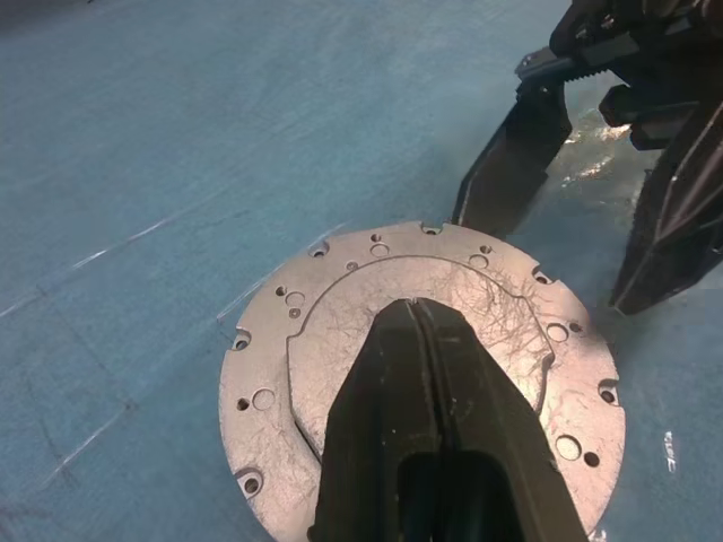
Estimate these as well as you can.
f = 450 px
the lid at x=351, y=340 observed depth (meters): 0.116
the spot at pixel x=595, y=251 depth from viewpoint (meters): 0.173
